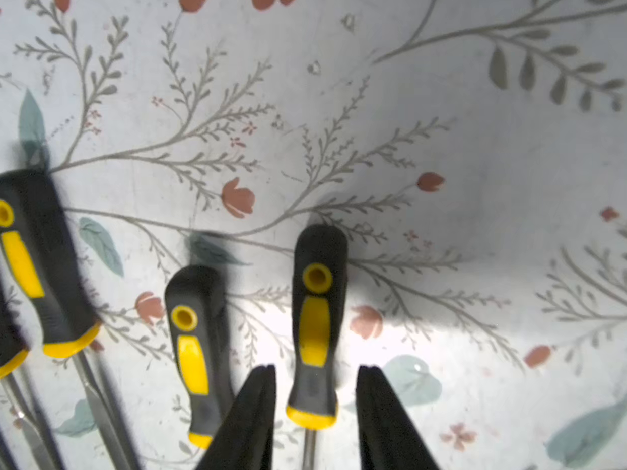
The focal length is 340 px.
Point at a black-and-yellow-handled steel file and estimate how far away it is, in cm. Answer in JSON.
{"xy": [23, 204], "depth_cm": 10.8}
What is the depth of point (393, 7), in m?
0.089
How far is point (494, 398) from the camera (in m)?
0.109
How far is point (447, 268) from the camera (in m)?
0.102
